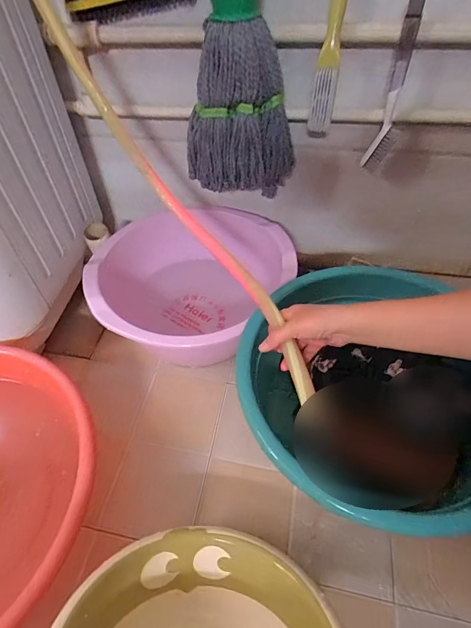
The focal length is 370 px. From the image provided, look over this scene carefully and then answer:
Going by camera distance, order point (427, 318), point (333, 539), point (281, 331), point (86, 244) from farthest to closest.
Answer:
point (86, 244)
point (333, 539)
point (281, 331)
point (427, 318)

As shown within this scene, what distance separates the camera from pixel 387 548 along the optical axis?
0.524 m

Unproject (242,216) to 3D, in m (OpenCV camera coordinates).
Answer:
(0.013, -0.211, 0.818)

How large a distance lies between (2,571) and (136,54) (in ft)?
2.890

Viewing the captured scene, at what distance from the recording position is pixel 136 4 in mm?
601

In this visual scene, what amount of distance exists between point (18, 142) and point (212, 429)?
0.587 meters

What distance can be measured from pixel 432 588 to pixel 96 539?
521 mm

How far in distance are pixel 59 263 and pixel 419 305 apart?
24.83 inches

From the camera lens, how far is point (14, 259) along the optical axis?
599mm

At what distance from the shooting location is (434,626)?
506 millimetres

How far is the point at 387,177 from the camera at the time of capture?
2.562 ft

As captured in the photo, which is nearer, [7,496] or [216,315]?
[7,496]

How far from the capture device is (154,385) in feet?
2.427

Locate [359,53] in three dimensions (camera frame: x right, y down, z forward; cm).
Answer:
(19.4, -41.0, 61.2)

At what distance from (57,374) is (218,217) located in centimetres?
46.8

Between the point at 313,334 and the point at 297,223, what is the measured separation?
52.4 centimetres

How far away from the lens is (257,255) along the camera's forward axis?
0.812 meters

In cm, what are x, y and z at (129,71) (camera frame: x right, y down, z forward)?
(-19.6, -44.3, 69.4)

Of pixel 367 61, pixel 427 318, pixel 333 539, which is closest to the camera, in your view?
pixel 427 318

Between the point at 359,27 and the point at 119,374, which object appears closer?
the point at 359,27

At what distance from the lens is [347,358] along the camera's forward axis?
0.583 meters

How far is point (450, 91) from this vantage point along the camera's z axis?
0.645 metres

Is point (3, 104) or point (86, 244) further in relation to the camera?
point (86, 244)
